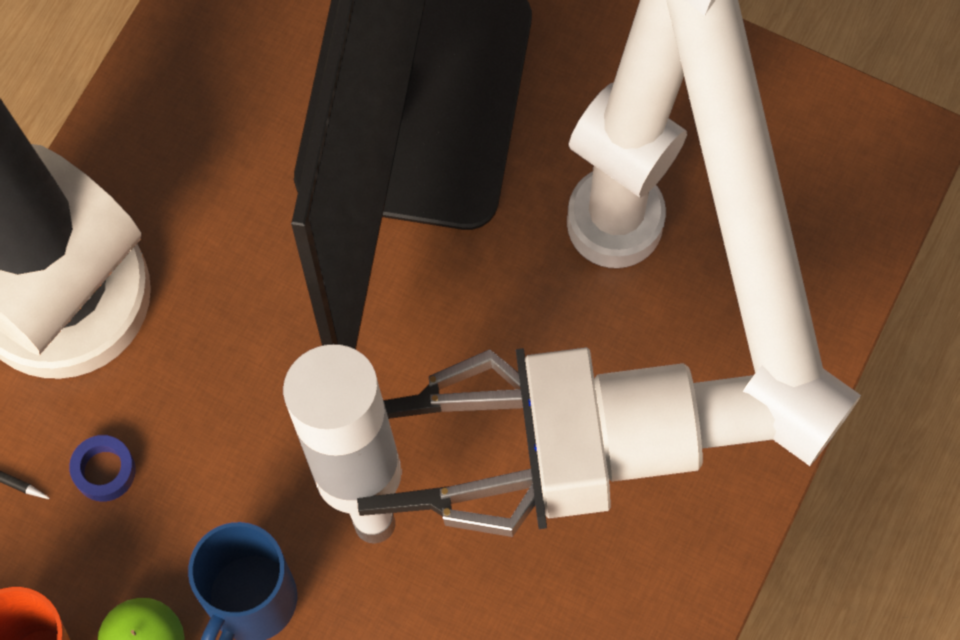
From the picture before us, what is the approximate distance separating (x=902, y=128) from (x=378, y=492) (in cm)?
58.9

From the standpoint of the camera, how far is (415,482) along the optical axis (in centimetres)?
163.0

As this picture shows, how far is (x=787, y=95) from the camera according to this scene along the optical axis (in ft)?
5.687

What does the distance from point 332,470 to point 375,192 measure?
251 mm

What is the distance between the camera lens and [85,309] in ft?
5.333

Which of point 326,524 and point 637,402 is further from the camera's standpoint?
point 326,524

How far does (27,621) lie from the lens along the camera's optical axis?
5.131ft

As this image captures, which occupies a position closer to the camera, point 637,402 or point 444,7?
point 637,402

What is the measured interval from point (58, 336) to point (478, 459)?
344 mm

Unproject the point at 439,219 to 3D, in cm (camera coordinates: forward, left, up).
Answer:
(168.9, 3.3, 8.2)

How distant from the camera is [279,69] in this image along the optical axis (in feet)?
5.721

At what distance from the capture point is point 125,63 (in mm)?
1746

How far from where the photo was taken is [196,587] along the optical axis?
150.3 centimetres

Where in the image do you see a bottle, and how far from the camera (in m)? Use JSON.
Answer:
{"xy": [344, 432], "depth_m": 1.318}

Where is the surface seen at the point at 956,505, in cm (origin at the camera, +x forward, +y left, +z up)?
(241.6, -55.4, -21.6)

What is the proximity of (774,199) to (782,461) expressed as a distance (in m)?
0.330

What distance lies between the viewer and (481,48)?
5.701 ft

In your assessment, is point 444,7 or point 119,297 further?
point 444,7
